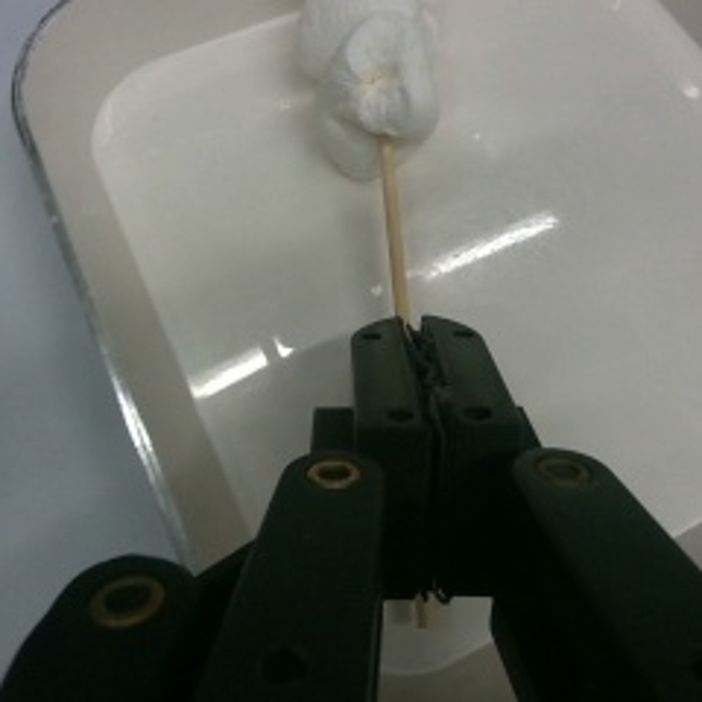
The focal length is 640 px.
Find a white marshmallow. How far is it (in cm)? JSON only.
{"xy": [375, 89], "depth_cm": 11.3}
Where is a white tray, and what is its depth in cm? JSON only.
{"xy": [694, 244], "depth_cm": 12.8}
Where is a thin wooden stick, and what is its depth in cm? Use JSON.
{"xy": [399, 293], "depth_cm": 12.2}
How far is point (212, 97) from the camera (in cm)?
14.0
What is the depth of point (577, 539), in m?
0.057
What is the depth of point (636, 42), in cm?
14.6
